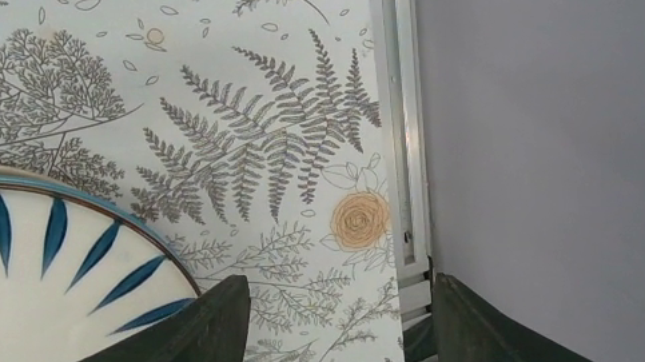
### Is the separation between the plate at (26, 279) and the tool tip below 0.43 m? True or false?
true

